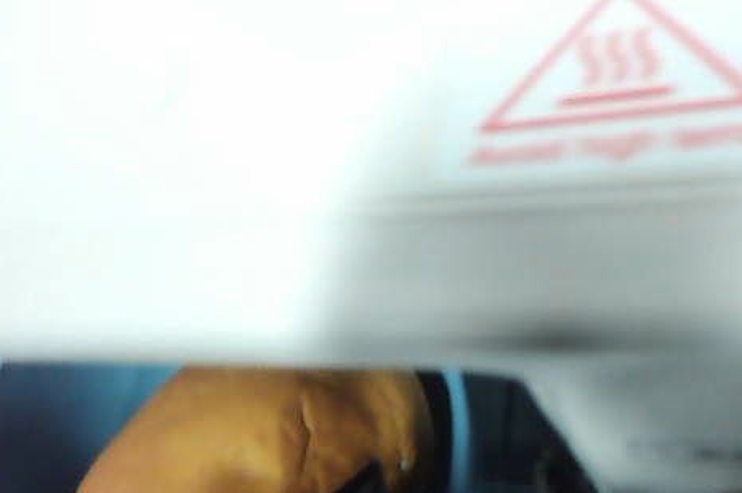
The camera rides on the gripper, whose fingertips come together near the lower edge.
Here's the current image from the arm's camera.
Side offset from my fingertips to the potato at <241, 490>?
0.04 metres to the left
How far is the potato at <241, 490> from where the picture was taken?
0.13 metres
